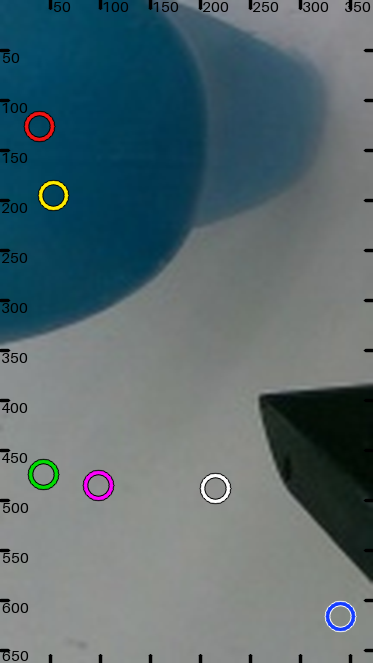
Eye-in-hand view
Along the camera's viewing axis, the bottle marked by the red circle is 3 inches out.
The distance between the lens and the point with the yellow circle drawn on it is 3 inches.
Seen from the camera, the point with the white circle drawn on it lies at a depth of 10 inches.
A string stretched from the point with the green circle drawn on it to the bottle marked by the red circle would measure 9 inches.
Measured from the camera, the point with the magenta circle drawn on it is 11 inches away.
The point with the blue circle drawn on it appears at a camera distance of 10 inches.
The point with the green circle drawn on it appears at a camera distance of 11 inches.
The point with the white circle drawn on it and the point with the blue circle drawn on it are 2 inches apart.
